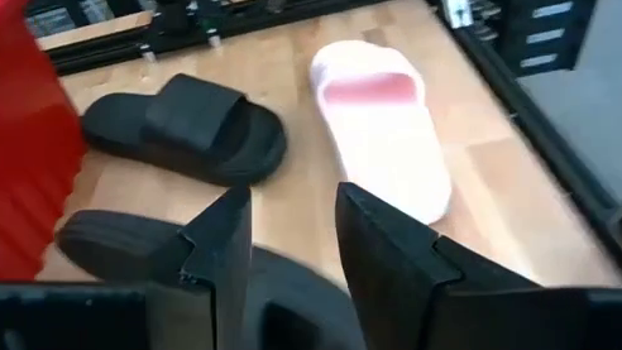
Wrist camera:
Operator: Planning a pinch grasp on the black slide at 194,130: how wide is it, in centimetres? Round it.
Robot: Approximately 10 cm.
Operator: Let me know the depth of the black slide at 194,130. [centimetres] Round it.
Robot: 40 cm, roughly.
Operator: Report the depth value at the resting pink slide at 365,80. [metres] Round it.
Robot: Maybe 0.40 m.
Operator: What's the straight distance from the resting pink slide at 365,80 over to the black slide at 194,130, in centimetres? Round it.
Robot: Just about 18 cm.
